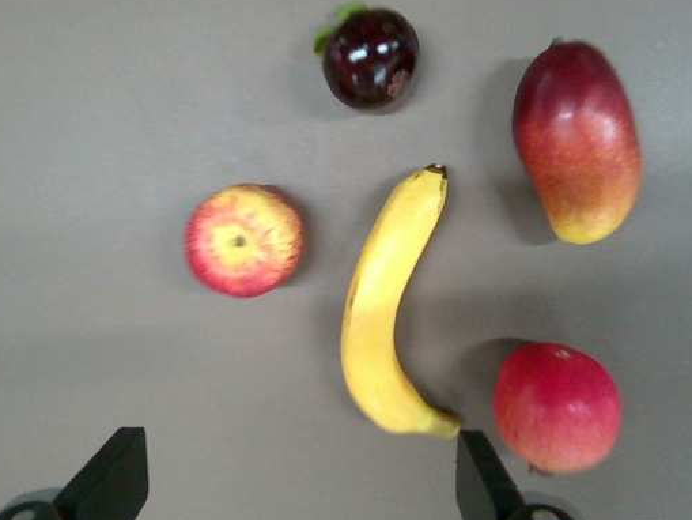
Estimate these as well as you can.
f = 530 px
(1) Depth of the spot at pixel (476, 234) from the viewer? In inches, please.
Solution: 14.5 in, roughly.
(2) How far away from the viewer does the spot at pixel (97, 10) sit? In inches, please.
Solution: Roughly 14.3 in.
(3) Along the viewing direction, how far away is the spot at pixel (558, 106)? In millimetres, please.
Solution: 301 mm, roughly.
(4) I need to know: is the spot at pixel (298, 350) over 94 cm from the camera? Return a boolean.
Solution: False
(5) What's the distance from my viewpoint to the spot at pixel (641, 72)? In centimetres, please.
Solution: Looks like 34.5 cm.
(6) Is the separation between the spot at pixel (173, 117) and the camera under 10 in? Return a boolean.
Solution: False
